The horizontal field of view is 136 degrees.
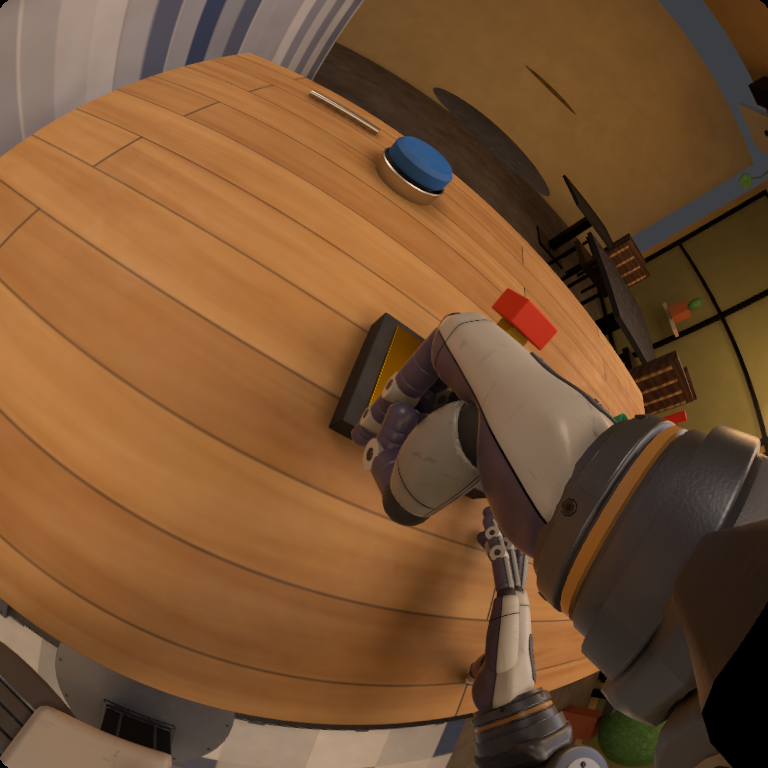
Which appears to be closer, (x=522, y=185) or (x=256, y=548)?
(x=256, y=548)

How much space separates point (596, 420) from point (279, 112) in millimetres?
587

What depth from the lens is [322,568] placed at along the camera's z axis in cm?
22.3

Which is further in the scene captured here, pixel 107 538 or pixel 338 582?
pixel 338 582

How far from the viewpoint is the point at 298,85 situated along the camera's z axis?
1.437 feet

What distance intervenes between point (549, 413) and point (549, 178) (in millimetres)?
5735

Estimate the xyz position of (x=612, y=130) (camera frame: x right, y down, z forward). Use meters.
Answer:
(3.371, -3.739, 2.868)

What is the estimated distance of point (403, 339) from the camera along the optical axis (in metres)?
0.300

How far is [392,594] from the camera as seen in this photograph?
24.4cm

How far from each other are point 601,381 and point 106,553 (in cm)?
90.9

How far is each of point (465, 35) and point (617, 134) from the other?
2613mm

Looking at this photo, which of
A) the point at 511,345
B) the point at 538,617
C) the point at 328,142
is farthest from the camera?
the point at 328,142

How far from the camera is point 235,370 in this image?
9.39 inches

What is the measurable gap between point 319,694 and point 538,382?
0.288 meters

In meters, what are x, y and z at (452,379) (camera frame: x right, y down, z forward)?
(0.025, -0.002, 0.116)

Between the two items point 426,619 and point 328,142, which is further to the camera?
point 328,142

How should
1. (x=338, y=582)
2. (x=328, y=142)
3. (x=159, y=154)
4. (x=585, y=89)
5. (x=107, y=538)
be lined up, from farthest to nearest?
(x=585, y=89), (x=328, y=142), (x=159, y=154), (x=338, y=582), (x=107, y=538)

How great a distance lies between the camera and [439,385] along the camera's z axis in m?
0.174

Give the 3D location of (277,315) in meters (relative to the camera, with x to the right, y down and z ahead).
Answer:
(-0.095, -0.061, 0.274)

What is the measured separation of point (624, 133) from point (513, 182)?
2.176 metres

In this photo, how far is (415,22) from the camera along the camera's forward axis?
2.446 metres

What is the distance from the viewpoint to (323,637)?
0.200 m

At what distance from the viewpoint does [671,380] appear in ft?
3.865
